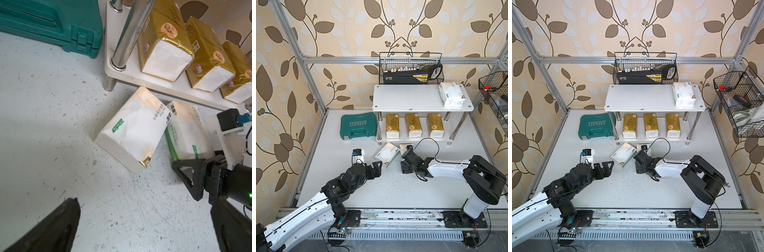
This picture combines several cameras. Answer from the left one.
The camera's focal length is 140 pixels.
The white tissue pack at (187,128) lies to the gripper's right.
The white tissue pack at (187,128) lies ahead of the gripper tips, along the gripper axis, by 198 millimeters.
